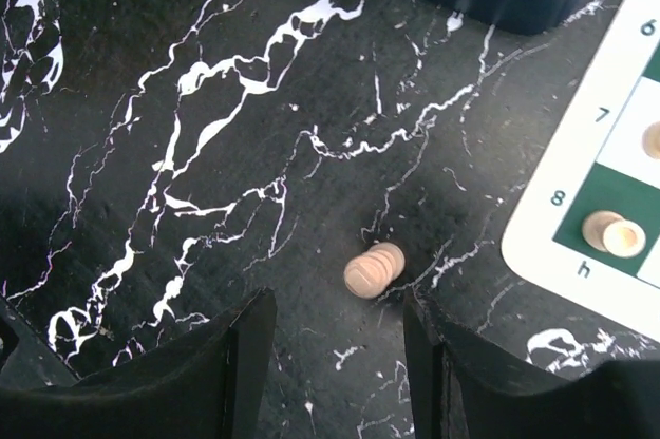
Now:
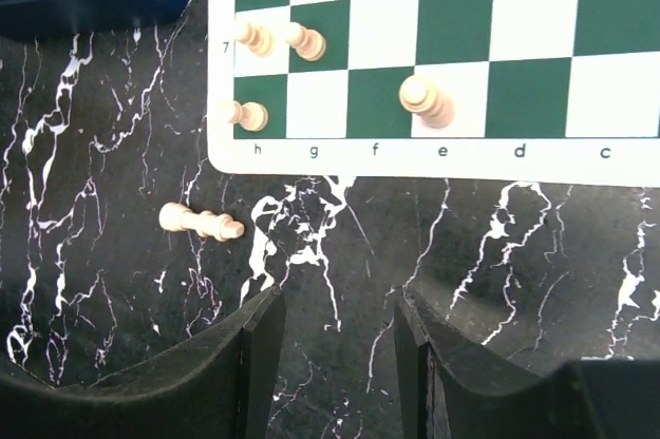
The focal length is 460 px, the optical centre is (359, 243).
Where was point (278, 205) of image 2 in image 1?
[576, 347]
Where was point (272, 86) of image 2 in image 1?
[650, 201]
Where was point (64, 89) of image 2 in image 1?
[290, 36]
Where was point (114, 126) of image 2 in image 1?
[356, 127]
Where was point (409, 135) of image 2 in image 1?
out of view
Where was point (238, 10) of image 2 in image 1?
[647, 75]
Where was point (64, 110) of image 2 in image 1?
[277, 65]
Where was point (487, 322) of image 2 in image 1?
out of view
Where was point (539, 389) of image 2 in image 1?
on the gripper
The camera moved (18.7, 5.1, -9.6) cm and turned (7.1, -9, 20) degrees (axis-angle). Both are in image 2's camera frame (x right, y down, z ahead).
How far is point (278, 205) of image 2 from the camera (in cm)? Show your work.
Match in image 1: (576, 347)
Lens distortion: small
With the camera's turn undone = (576, 347) rotated by (-7.1, 9, -20) degrees = (716, 316)
Shift in x = 716 - 278 = 438 px
Pixels from centre = 716 - 359 = 357 px
Depth = (focal length * move right - pixels from centre * move ahead) / shift = (460 * 18.7 - 357 * (-9.6)) / 438 = (8602 - (-3427.2)) / 438 = 12029.2 / 438 = 27.5 cm
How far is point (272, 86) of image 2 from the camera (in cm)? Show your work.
Match in image 1: (650, 201)
Lens distortion: small
With the camera's turn undone = (650, 201) rotated by (-7.1, 9, -20) degrees = (728, 136)
Shift in x = 728 - 272 = 456 px
Pixels from centre = 728 - 359 = 369 px
Depth = (focal length * move right - pixels from centre * move ahead) / shift = (460 * 18.7 - 369 * (-9.6)) / 456 = (8602 - (-3542.4)) / 456 = 12144.4 / 456 = 26.6 cm
